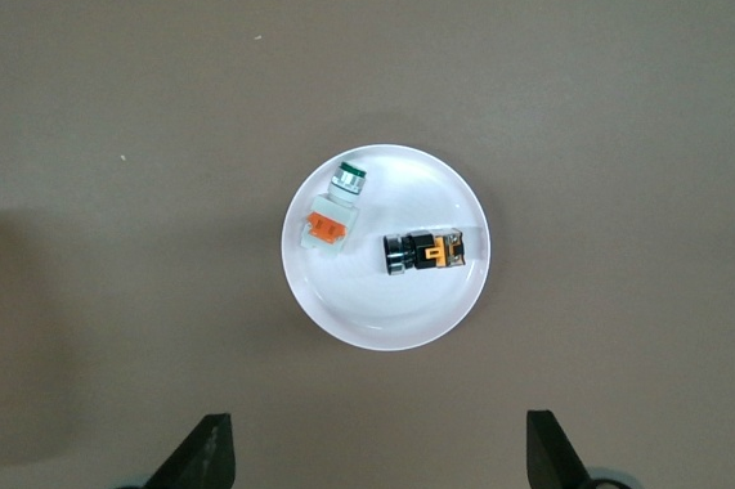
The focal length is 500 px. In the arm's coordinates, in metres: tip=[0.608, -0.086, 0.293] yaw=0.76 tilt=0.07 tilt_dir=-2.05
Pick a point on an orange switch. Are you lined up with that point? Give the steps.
Orange switch: pixel (427, 254)
Where the gripper would land: (418, 266)
Offset right in the picture: about 0.008 m
Offset up in the picture: about 0.012 m
Picture right, in the arm's axes = (cos(yaw), sin(yaw)) = (cos(0.76), sin(0.76)) = (0.725, 0.689)
Picture up, in the arm's axes = (-sin(yaw), cos(yaw)) = (-0.689, 0.725)
Move = offset right * picture right + offset up * picture up = 0.008 * (0.725, 0.689) + 0.012 * (-0.689, 0.725) = (-0.002, 0.014) m
Goal = tip + move = (0.608, -0.086) + (-0.002, 0.014) = (0.606, -0.072) m
Distance to move = sqrt((-0.002)^2 + 0.014^2) = 0.014 m
Lined up (within 0.02 m)? 0.014 < 0.02, so yes
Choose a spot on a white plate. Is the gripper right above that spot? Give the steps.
White plate: pixel (385, 314)
Where the gripper would land: (418, 266)
Offset right in the picture: about -0.033 m
Offset up in the picture: about -0.052 m
Picture right, in the arm's axes = (cos(yaw), sin(yaw)) = (cos(0.76), sin(0.76)) = (0.725, 0.689)
Picture up, in the arm's axes = (-sin(yaw), cos(yaw)) = (-0.689, 0.725)
Move = offset right * picture right + offset up * picture up = -0.033 * (0.725, 0.689) + (-0.052) * (-0.689, 0.725) = (0.012, -0.060) m
Goal = tip + move = (0.608, -0.086) + (0.012, -0.060) = (0.620, -0.146) m
Distance to move = sqrt(0.012^2 + (-0.060)^2) = 0.061 m
Lined up (within 0.02 m)? 0.061 >= 0.02, so no
